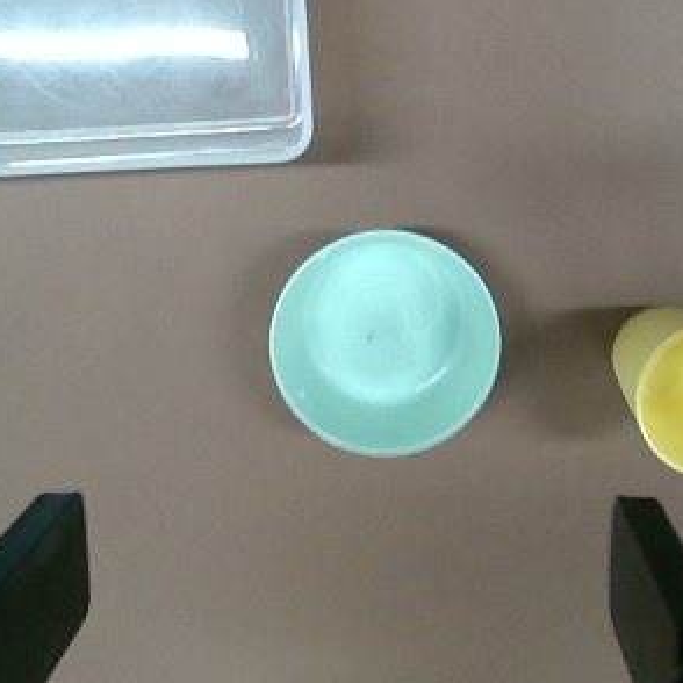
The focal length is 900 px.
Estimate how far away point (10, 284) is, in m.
0.50
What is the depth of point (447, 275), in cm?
50.0
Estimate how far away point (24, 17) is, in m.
0.48
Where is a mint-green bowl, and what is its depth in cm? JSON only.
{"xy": [384, 333], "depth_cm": 50.8}
